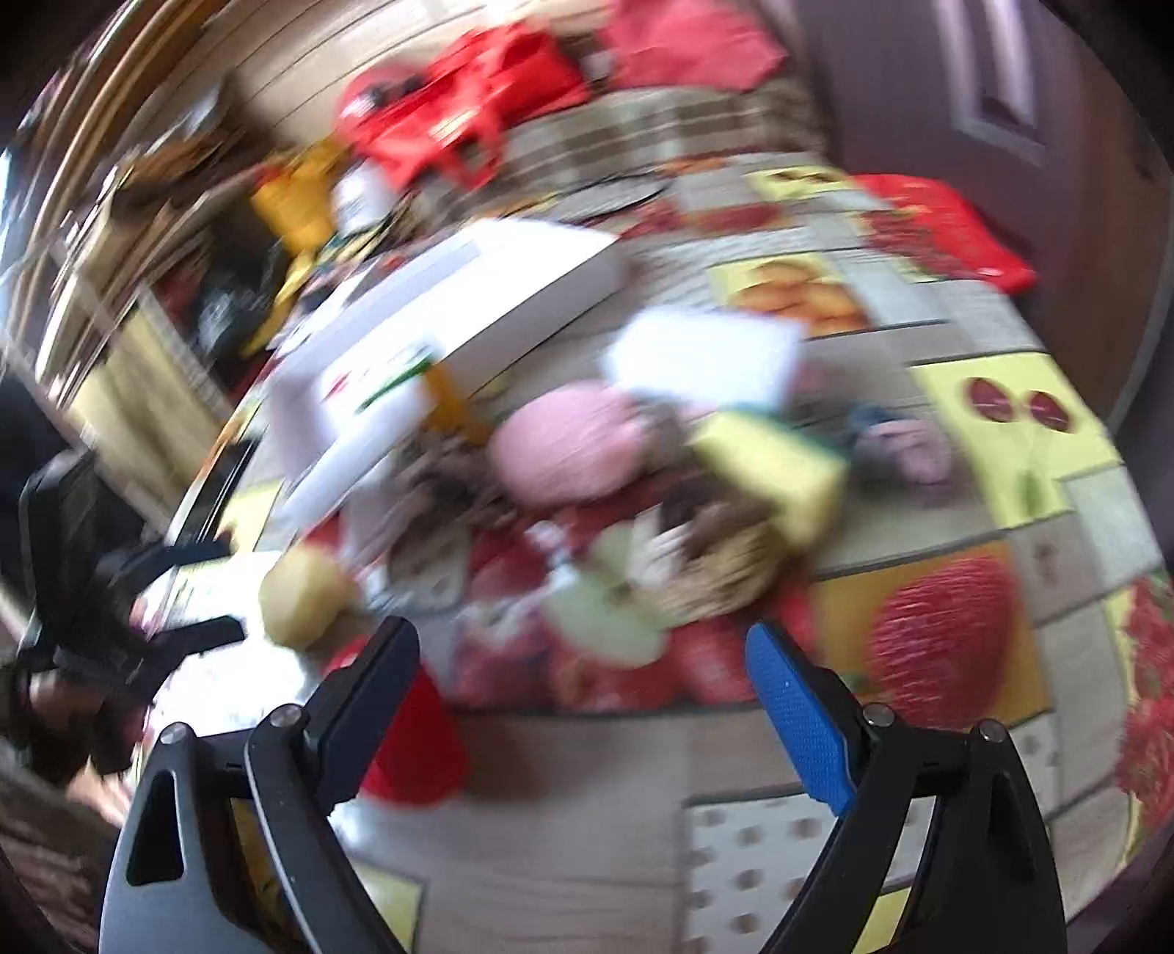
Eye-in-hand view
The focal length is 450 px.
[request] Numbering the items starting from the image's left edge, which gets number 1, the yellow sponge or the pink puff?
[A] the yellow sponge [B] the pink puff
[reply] B
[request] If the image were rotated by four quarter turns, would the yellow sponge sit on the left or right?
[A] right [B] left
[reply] A
